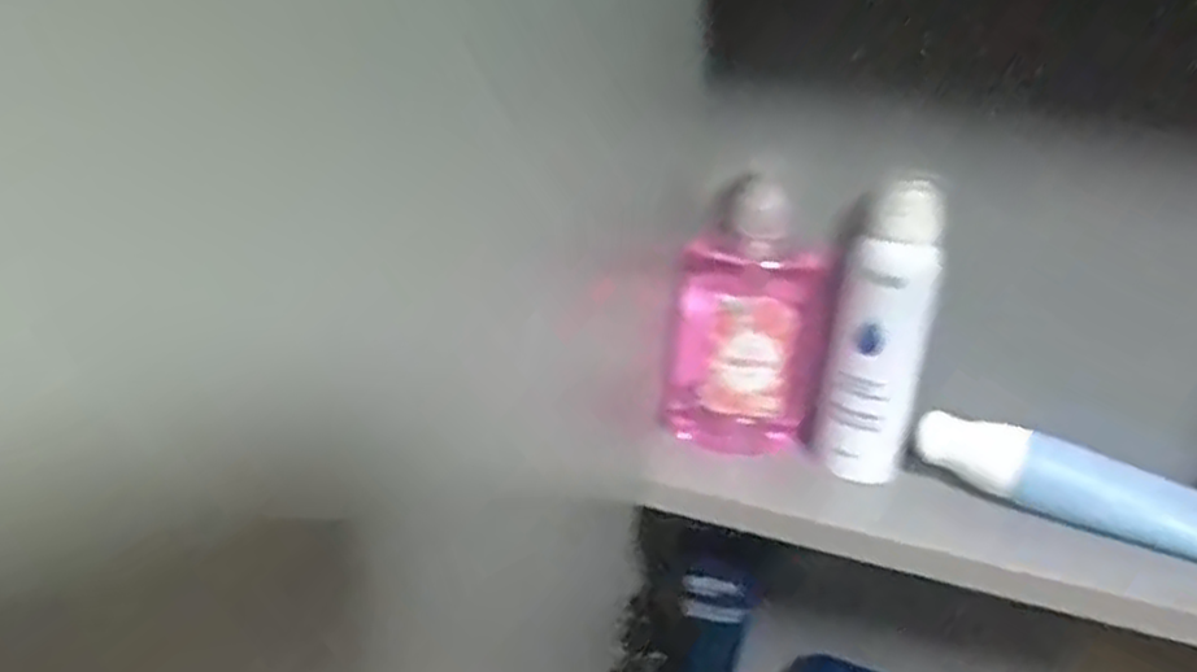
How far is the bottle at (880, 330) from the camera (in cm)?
48.7
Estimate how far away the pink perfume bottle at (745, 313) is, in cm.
50.9
